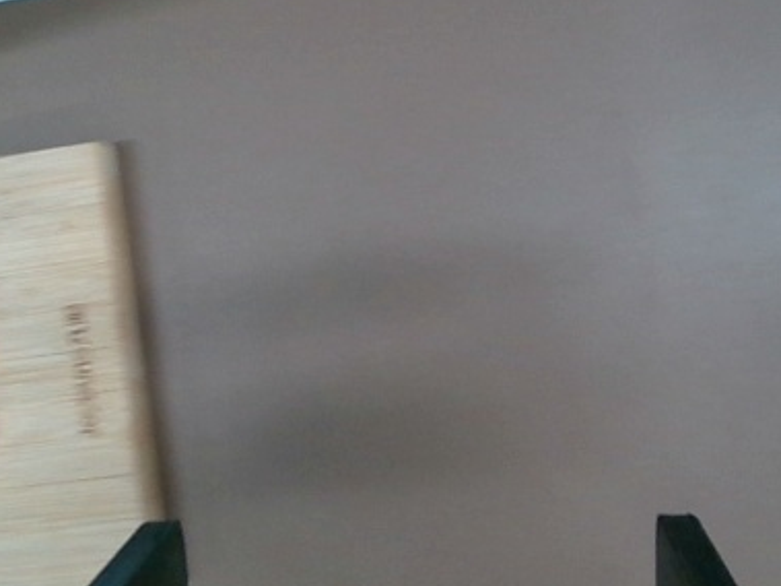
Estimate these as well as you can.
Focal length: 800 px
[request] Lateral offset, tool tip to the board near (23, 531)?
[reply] Left: 225 mm
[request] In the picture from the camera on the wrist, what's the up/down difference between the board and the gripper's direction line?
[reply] Down: 122 mm
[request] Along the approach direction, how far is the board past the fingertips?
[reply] 243 mm
